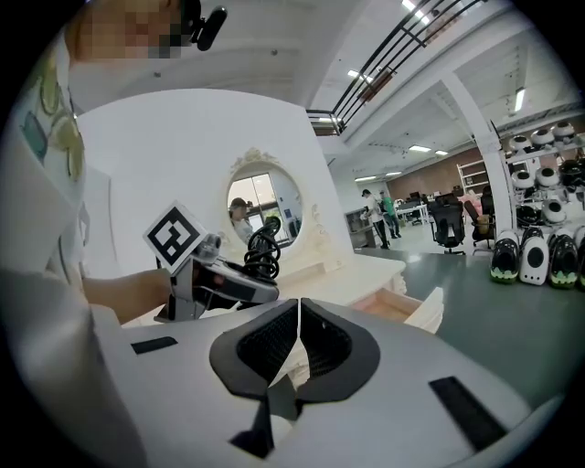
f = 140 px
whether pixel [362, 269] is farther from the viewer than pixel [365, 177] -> no
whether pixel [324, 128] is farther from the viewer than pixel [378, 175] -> no
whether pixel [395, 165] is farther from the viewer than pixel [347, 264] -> yes
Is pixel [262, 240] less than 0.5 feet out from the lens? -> no
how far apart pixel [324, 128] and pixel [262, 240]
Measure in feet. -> approximately 12 feet
